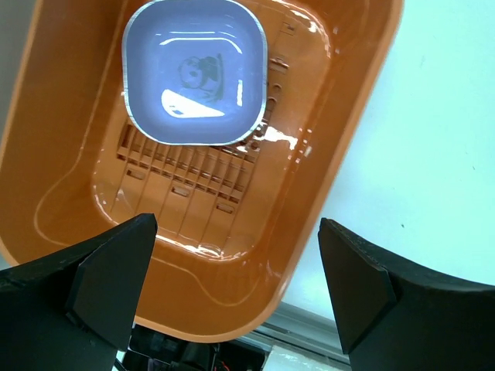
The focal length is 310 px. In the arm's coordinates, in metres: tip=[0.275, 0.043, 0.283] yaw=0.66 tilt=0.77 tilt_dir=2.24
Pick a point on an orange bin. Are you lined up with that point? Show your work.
Orange bin: pixel (236, 208)
Going straight down, the gripper lands at: (245, 179)
Gap right in the image ≈ -0.011 m
Gap up in the image ≈ -0.039 m
Image right, in the arm's axes = (cos(yaw), sin(yaw)) = (cos(0.66), sin(0.66)) = (0.790, 0.613)
Image up, in the arm's axes = (-sin(yaw), cos(yaw)) = (-0.613, 0.790)
Move = gap right × image right + gap up × image up = -0.011 × (0.790, 0.613) + (-0.039) × (-0.613, 0.790) = (0.015, -0.038) m
Target = tip + move = (0.275, 0.043) + (0.015, -0.038) = (0.290, 0.005) m
Distance to move = √(0.015² + (-0.038)²) = 0.041 m
Lined up (within 0.02 m)? 0.041 ≥ 0.02, so no
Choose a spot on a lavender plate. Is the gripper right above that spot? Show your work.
Lavender plate: pixel (195, 53)
Going straight down, the gripper lands at: (245, 179)
Gap right in the image ≈ -0.057 m
Gap up in the image ≈ 0.147 m
Image right, in the arm's axes = (cos(yaw), sin(yaw)) = (cos(0.66), sin(0.66)) = (0.790, 0.613)
Image up, in the arm's axes = (-sin(yaw), cos(yaw)) = (-0.613, 0.790)
Move = gap right × image right + gap up × image up = -0.057 × (0.790, 0.613) + 0.147 × (-0.613, 0.790) = (-0.135, 0.081) m
Target = tip + move = (0.275, 0.043) + (-0.135, 0.081) = (0.140, 0.124) m
Distance to move = √((-0.135)² + 0.081²) = 0.157 m
Lined up (within 0.02 m)? 0.157 ≥ 0.02, so no
